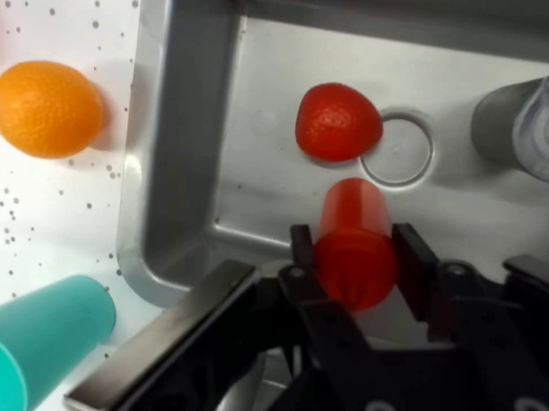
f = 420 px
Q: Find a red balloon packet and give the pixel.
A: can't see any red balloon packet
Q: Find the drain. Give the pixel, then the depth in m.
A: (400, 150), 0.242 m
